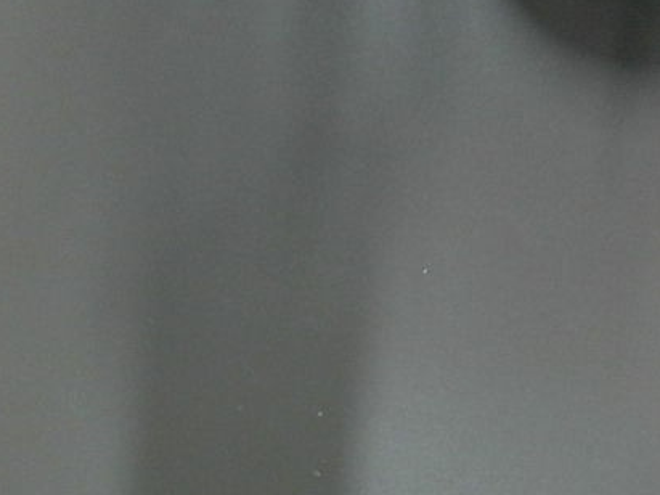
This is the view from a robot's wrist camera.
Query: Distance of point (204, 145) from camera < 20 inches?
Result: yes
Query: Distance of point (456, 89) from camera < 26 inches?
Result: yes
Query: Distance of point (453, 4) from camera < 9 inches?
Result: no
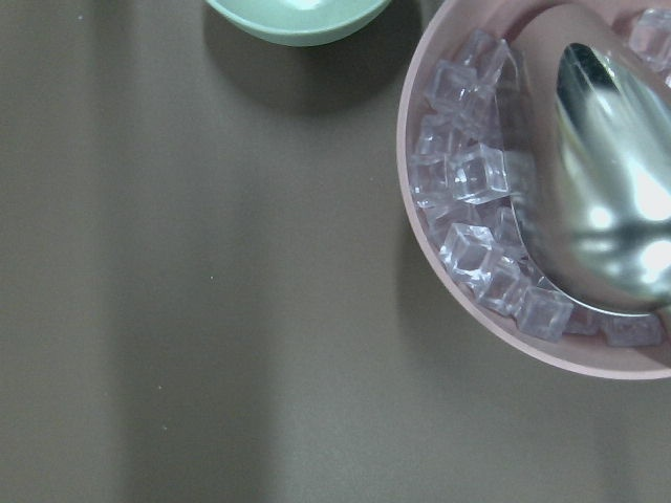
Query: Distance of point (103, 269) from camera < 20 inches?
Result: yes
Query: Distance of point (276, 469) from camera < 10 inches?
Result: no
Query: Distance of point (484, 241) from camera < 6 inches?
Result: no
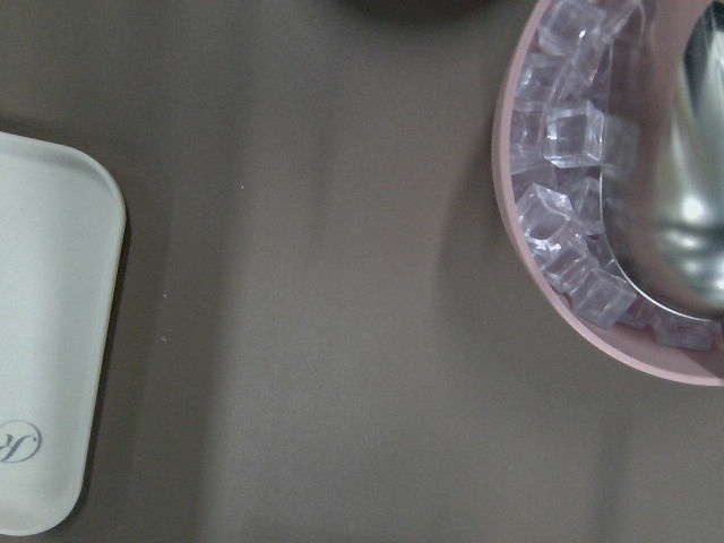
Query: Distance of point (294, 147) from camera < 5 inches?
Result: no
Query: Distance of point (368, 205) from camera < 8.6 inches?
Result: no
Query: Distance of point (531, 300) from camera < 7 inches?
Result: no
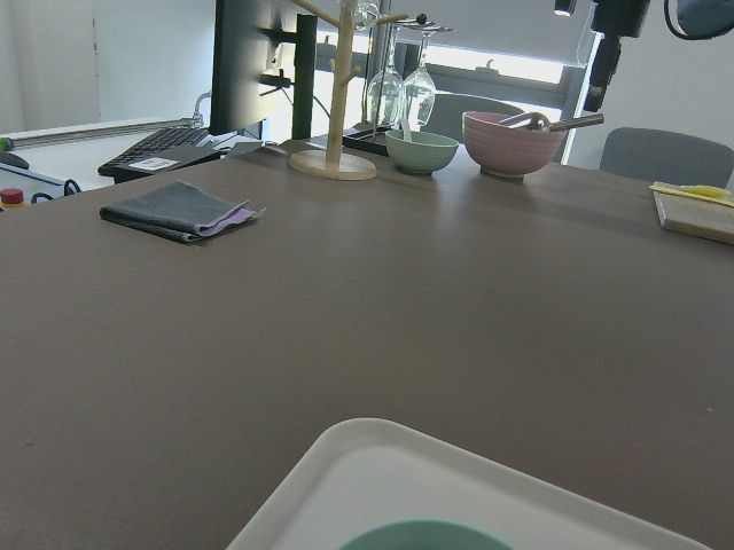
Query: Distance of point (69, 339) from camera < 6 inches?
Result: no
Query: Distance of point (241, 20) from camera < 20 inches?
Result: no
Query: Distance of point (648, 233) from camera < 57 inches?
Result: yes
